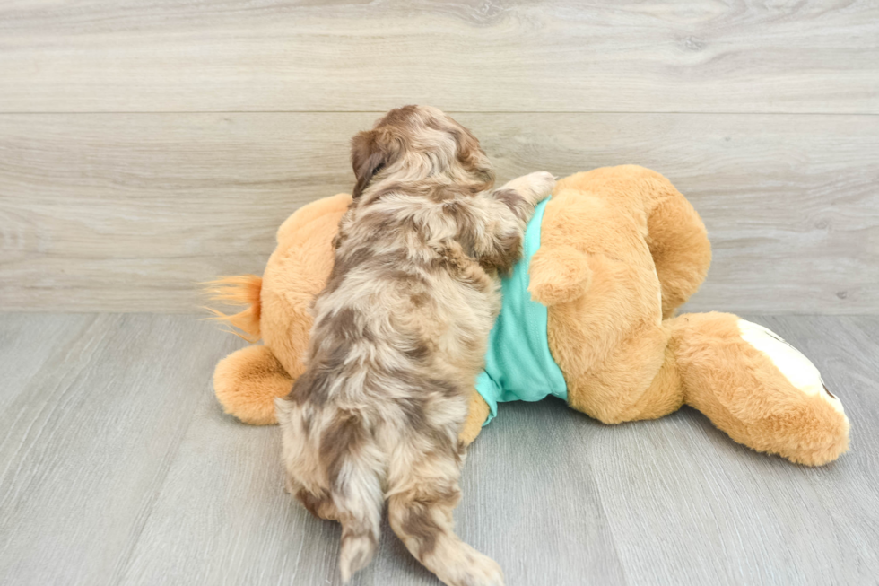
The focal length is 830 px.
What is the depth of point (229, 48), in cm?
66.1
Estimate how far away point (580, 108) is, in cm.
67.0
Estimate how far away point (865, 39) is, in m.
0.647
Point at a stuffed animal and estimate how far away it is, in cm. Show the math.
Pixel: (571, 322)
Edge pixels: (213, 286), (813, 367)
Size in the image = sqrt((813 - 213)**2 + (367 - 286)**2) = 605 px
True size ~ 42.0 cm
Distance from the camera = focal length * true size / size in the image = 830 * 42.0 / 605 = 57.6 cm
